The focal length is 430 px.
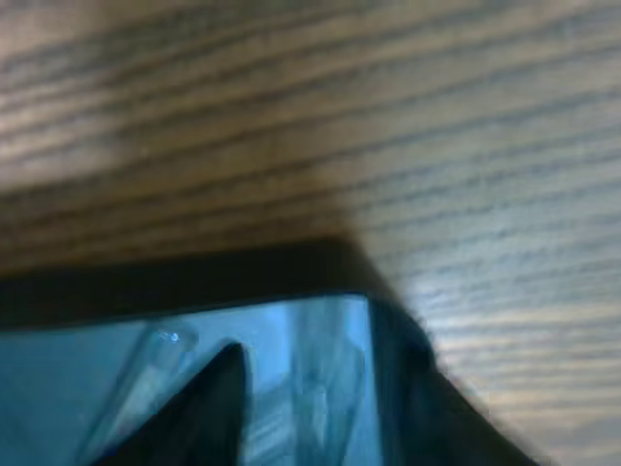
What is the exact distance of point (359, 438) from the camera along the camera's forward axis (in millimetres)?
156

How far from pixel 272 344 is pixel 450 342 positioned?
6.1 cm

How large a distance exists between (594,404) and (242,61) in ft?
0.562

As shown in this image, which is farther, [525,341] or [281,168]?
[525,341]

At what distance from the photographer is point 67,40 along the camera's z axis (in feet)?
0.347

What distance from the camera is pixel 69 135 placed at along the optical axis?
0.113 m

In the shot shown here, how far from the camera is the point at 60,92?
0.357ft

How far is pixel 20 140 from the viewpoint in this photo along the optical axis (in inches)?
4.45

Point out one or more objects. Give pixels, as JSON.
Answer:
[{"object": "clear tube", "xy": [312, 394]}]

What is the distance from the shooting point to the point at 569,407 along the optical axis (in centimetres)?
15.5

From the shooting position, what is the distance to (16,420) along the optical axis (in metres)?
0.153

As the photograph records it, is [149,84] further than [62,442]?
No

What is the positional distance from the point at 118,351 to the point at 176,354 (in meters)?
0.020

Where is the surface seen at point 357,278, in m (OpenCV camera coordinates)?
(0.015, 0.015, 0.134)

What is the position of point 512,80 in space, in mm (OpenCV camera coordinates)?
(54, -41, 112)

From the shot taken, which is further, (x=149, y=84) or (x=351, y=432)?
(x=351, y=432)

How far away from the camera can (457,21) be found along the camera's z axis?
4.19 inches

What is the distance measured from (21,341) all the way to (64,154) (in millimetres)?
70
